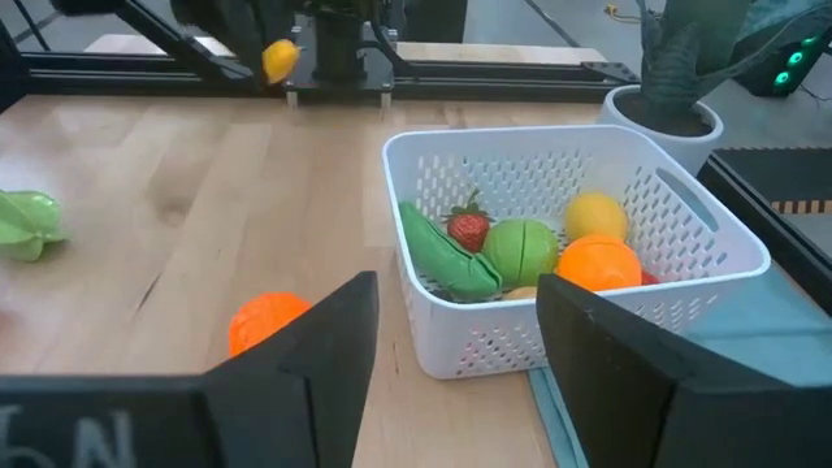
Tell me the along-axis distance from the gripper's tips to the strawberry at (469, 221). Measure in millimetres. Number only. 193
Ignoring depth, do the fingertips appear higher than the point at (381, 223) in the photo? no
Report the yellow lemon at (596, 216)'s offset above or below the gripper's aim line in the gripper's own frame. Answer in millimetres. down 43
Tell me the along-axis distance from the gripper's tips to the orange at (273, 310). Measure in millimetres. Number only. 112
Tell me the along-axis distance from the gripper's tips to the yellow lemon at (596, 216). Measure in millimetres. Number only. 197
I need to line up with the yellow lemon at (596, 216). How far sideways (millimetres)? right 122
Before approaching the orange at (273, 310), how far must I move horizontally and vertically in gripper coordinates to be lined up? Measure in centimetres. left 9.1, down 7.0
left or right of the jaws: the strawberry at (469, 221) right
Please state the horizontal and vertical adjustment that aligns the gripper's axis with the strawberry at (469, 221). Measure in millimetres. right 29, down 46
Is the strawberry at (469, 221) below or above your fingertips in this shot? above
